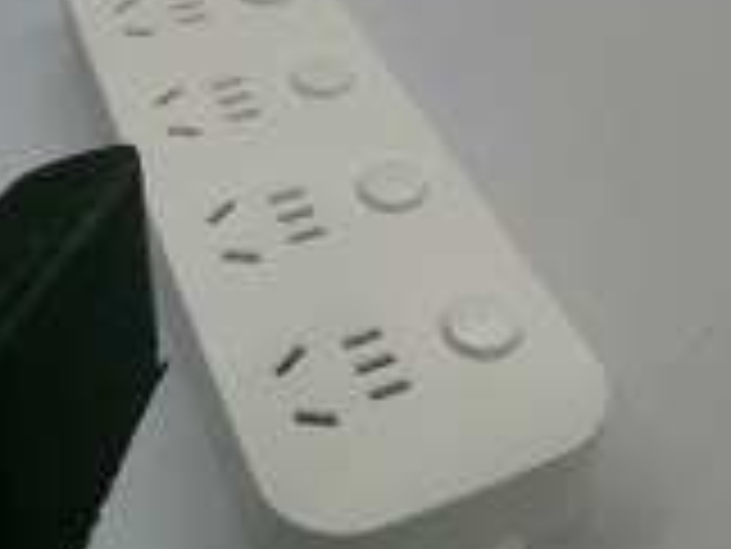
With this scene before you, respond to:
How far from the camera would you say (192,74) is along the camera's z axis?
245mm

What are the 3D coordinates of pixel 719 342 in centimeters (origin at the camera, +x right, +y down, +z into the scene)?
(8.2, 1.6, 22.5)

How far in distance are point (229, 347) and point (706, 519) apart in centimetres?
10.1

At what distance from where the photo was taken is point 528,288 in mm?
198

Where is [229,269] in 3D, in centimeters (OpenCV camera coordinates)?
(-2.7, -0.1, 20.2)

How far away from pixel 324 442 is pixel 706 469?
0.083 m

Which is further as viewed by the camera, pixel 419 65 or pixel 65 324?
pixel 419 65

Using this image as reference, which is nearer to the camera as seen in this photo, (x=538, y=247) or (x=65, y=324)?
(x=65, y=324)

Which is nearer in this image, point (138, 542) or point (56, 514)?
point (56, 514)

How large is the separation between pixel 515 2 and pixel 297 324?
173 mm

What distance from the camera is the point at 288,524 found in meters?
0.167

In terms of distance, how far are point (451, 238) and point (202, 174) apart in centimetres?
5.8

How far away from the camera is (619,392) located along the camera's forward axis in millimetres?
217

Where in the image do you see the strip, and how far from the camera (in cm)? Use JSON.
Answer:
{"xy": [329, 242], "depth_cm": 20.7}

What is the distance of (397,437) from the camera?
6.93 inches

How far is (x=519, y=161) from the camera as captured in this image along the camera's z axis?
268 millimetres

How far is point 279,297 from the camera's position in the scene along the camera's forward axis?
197mm

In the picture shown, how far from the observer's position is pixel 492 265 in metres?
0.202
